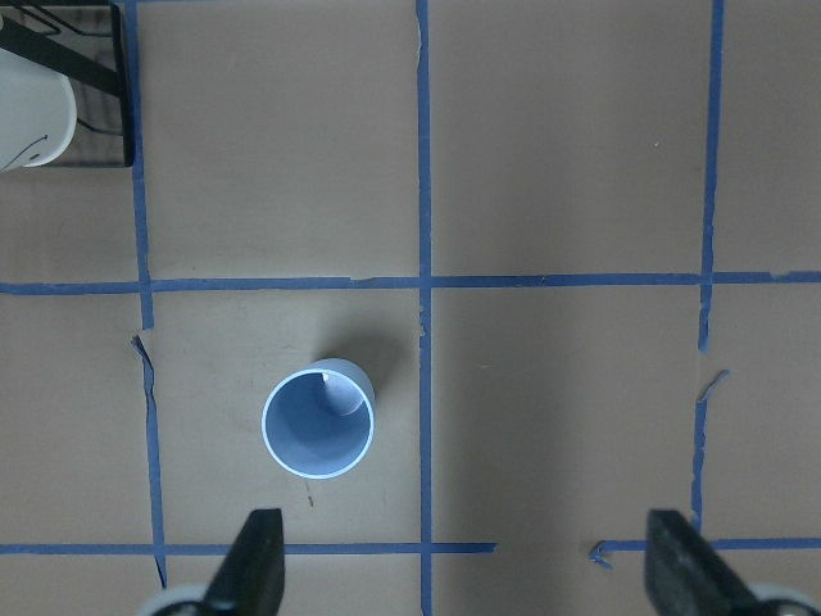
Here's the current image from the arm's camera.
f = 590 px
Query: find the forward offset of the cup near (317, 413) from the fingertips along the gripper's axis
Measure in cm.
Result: 34.9 centimeters forward.
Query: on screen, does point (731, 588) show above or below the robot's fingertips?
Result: In the image, point (731, 588) is below the robot's fingertips.
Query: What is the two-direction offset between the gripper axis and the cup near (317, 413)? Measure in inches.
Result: You'd move 3.8 inches to the left and 2.7 inches down.
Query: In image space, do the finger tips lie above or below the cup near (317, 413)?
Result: In the picture, the finger tips are below the cup near (317, 413).
